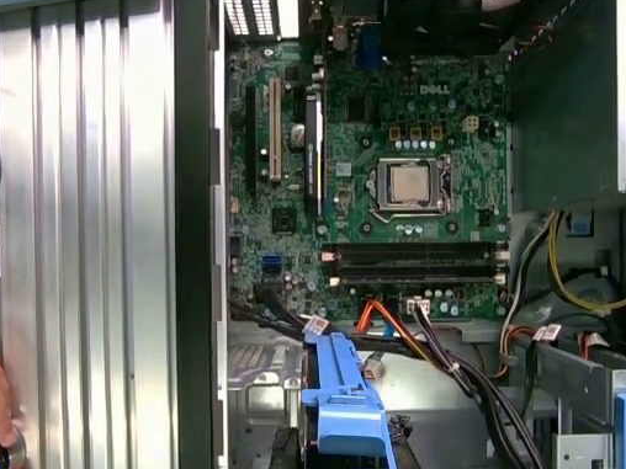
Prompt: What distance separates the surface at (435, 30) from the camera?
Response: That's 342 millimeters.

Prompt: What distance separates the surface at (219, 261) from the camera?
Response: That's 274 millimeters.

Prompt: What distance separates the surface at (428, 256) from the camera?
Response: That's 420 millimeters.

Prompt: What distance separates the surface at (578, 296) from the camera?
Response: That's 433 millimeters.

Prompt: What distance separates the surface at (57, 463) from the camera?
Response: That's 431 millimeters.

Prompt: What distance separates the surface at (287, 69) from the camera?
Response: That's 429 millimeters.

